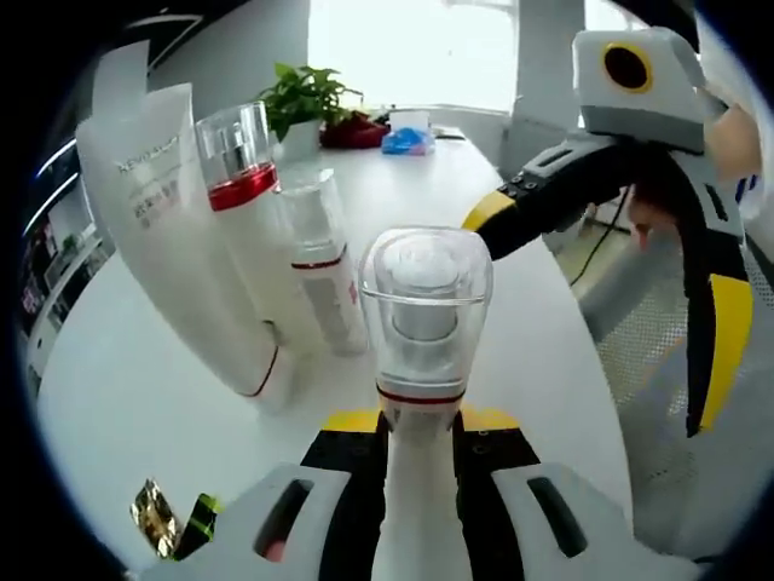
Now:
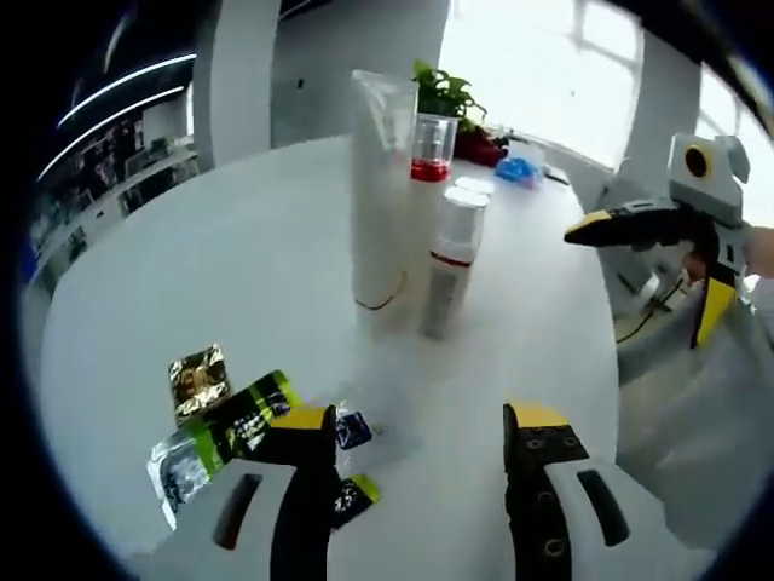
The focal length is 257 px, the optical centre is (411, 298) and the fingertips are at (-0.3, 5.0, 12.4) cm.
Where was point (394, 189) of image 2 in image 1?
[185, 242]
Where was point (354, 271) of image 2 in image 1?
[213, 369]
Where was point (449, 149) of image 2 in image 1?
[264, 145]
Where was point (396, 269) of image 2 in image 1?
[257, 324]
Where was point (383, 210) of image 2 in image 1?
[184, 279]
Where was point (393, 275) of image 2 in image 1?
[259, 333]
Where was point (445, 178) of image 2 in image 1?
[273, 184]
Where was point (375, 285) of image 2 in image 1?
[248, 362]
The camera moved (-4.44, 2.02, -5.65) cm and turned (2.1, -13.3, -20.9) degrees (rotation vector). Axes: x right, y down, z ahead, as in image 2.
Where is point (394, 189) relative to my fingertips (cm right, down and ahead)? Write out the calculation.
In image 1: (185, 242)
Lens distortion: too large to triangulate
Depth by eye ≈ 13.6 cm
Right of the camera ≈ -0.9 cm
Down from the camera ≈ -6.2 cm
Offset = (right, down, depth) − fingertips = (-0.9, -6.2, 13.6) − (-0.3, 5.0, 12.4) = (-0.6, -11.2, 1.2) cm
If I closed now, would that point be between the fingertips? no
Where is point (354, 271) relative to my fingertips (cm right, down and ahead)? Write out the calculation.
In image 1: (213, 369)
Lens distortion: too large to triangulate
Depth by eye ≈ 17.1 cm
Right of the camera = (x − centre x) × depth / focal length = (354 − 411) × 17.1 / 257 = -3.8 cm
Down from the camera = (y − centre y) × depth / focal length = (271 − 298) × 17.1 / 257 = -1.8 cm
Offset = (right, down, depth) − fingertips = (-3.8, -1.8, 17.1) − (-0.3, 5.0, 12.4) = (-3.5, -6.8, 4.7) cm
If I closed now, would that point be between the fingertips? no
